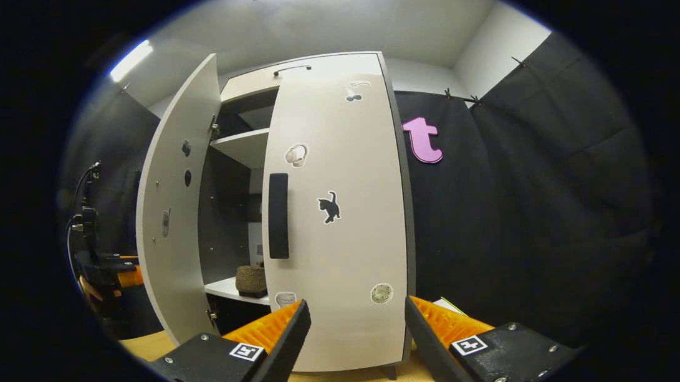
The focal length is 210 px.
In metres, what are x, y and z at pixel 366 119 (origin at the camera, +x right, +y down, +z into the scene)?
(0.054, -0.170, 0.394)

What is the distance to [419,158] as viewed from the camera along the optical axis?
2.984 ft

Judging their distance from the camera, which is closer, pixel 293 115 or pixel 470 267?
pixel 293 115

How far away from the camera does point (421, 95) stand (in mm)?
1096

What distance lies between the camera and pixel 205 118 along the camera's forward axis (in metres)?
0.465

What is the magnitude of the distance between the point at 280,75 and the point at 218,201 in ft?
1.710

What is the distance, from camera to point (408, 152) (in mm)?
933

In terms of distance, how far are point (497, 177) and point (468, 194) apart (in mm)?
235

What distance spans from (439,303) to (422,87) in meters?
2.342

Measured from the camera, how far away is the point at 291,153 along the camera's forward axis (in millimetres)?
373

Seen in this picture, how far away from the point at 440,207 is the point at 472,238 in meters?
0.243

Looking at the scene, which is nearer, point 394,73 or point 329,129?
point 329,129

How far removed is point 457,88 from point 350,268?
2.639 metres

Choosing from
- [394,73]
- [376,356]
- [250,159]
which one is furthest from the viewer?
[394,73]

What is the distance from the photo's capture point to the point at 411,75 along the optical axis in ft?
6.419

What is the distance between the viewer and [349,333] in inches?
11.28

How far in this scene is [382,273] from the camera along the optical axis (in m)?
0.313

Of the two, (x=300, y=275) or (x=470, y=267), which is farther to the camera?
(x=470, y=267)

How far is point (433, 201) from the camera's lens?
84.7 cm

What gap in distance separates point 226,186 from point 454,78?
2812mm

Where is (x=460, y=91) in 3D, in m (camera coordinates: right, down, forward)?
(1.418, -1.414, 1.824)

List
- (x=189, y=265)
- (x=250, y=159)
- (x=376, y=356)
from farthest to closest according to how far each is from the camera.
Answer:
(x=250, y=159)
(x=189, y=265)
(x=376, y=356)

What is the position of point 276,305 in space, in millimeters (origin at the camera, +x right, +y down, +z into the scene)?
(-122, 235, 297)
